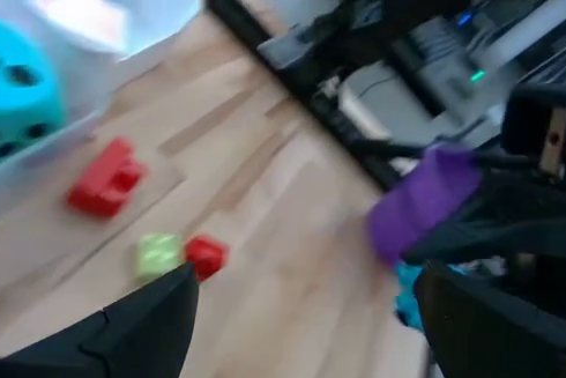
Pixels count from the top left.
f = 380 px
Hey, the place where the red block at (x=101, y=191) is: how would the green block at (x=159, y=258) have to move to get there, in the camera's left/right, up/down and forward/back? Roughly is fine.
Left 4cm; up 5cm; back 1cm.
Is a gripper opening of 6.8cm wide enough to fit around the red block at (x=101, y=191)?
Yep.
